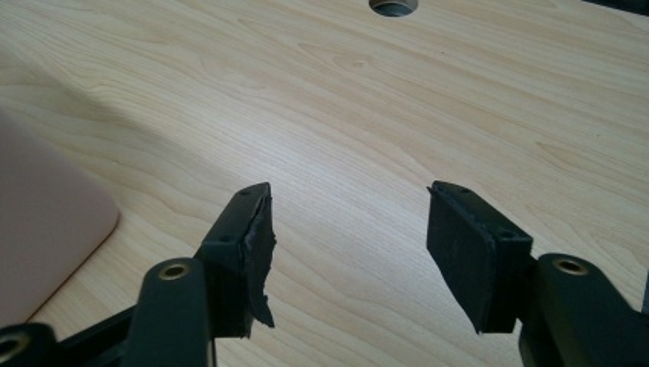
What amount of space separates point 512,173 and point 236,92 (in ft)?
0.741

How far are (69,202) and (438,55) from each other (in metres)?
0.296

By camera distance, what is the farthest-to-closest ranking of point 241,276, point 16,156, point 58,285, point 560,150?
point 560,150, point 58,285, point 16,156, point 241,276

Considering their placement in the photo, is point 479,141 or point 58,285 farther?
point 479,141

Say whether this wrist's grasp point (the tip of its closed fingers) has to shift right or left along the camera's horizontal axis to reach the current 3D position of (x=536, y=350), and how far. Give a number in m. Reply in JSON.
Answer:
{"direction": "right", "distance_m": 0.032}

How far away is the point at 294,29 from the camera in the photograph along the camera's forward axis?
32.3 cm

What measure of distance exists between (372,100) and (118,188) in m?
0.207

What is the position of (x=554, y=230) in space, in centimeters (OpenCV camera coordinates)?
(14.8, 3.0, 21.2)

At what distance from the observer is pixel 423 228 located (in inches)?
8.53

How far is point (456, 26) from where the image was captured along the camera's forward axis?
0.314 m

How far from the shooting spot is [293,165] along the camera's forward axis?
0.246 metres

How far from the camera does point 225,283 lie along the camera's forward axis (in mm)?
71

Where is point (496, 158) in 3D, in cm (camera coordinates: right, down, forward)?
(12.5, -1.8, 24.0)

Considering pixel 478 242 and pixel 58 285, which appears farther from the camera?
pixel 58 285

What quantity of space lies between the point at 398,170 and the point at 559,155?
11.7 cm

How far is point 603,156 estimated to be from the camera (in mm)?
236

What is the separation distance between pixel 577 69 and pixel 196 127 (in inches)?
12.65

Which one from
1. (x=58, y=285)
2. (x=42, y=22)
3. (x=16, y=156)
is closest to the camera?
(x=16, y=156)

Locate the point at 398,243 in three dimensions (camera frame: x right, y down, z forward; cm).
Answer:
(4.8, 3.9, 21.2)

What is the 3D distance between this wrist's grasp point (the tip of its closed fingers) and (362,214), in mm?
114

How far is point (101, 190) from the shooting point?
215 millimetres

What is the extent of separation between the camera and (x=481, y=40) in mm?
302

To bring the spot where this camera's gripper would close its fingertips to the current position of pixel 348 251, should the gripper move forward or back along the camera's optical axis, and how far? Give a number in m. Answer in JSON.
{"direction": "forward", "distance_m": 0.100}

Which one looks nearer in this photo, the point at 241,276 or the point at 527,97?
the point at 241,276

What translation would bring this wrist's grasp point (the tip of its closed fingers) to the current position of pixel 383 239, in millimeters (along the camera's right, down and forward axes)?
(29, 30, 102)

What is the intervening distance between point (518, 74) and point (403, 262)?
0.197 metres

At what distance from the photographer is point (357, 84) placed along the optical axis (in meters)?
0.283
